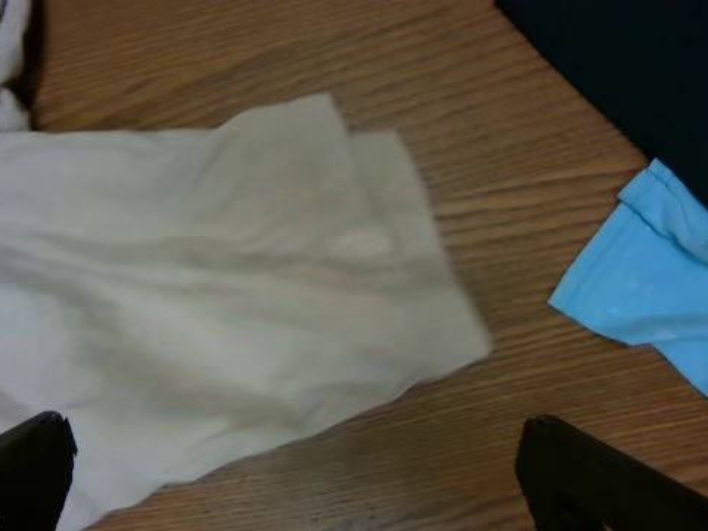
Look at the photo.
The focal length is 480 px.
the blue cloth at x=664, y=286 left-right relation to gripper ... Right
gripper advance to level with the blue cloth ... 0.157 m
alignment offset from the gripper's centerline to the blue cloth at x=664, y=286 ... Right 0.198 m, down 0.047 m
